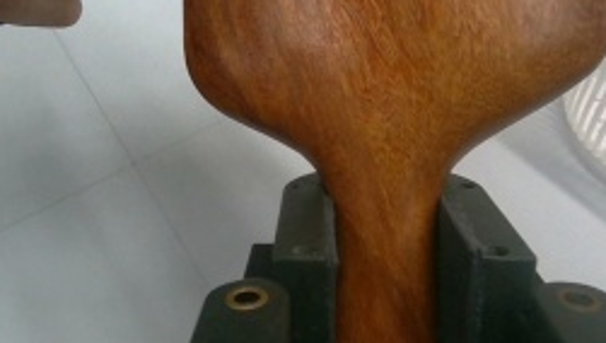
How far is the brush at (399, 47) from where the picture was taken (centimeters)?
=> 7.5 centimeters
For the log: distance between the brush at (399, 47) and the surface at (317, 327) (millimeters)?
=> 40 millimeters
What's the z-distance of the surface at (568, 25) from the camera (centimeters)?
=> 7.5 centimeters
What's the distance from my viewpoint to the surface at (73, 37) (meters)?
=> 0.365 meters
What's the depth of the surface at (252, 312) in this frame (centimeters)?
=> 6.5 centimeters
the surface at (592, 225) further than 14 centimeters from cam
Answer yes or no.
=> yes
